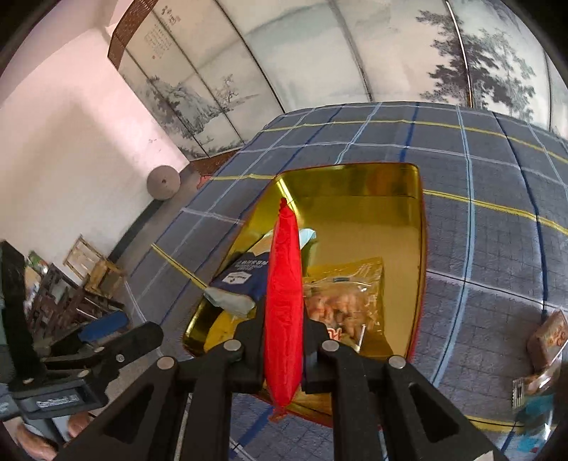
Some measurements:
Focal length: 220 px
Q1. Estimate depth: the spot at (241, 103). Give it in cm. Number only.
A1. 115.1

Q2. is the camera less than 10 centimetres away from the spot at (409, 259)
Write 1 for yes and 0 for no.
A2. 0

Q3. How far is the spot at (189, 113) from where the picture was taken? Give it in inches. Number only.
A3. 55.7

